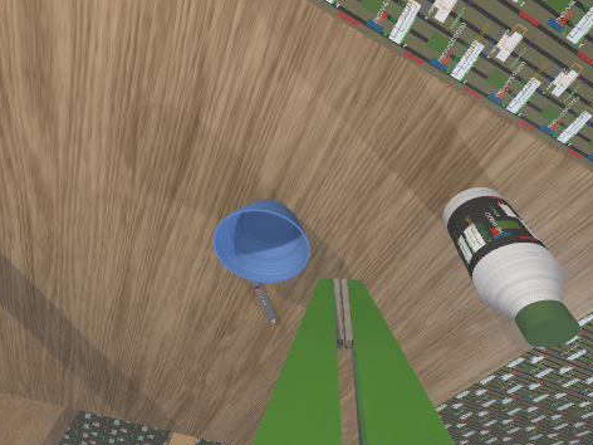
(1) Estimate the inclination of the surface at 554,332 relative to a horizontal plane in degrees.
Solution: approx. 0 degrees
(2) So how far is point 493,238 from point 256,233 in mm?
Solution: approx. 207 mm
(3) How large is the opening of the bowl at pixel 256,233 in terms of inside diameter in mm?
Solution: approx. 81 mm
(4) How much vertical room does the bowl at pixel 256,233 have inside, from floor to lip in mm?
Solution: approx. 38 mm
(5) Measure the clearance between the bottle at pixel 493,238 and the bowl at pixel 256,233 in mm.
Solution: approx. 125 mm
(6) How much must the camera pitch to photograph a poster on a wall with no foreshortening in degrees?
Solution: approx. 53 degrees
